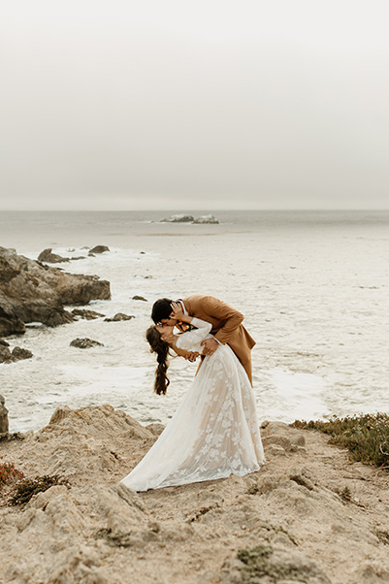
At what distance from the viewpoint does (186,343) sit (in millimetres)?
6209

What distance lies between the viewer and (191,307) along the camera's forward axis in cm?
639

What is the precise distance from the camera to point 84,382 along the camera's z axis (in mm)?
14032

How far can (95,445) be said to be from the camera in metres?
7.54

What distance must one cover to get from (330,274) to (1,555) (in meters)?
36.9

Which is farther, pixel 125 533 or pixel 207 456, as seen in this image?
pixel 207 456

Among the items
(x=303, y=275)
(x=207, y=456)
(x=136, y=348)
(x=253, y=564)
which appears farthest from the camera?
(x=303, y=275)

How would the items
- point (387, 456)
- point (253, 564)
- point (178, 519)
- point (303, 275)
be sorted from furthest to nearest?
point (303, 275), point (387, 456), point (178, 519), point (253, 564)

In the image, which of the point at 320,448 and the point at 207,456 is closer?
the point at 207,456

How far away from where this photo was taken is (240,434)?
6459mm

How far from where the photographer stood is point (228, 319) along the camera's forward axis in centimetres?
642

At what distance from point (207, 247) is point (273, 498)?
6179 cm

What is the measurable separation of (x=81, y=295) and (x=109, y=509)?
68.5 feet

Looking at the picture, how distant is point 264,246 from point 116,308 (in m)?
47.2

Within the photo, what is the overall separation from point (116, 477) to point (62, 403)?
636 centimetres

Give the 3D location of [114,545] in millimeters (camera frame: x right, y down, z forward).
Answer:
(-669, 2134, 4151)

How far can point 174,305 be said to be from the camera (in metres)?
6.30

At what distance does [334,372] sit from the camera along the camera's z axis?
1499 centimetres

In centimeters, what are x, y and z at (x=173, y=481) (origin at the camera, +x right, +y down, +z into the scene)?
(-26, 234, 612)

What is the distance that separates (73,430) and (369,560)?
5.21m

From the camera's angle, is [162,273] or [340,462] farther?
[162,273]

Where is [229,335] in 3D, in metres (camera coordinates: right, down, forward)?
(0.45, 0.56, 6.40)

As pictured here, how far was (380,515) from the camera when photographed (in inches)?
226
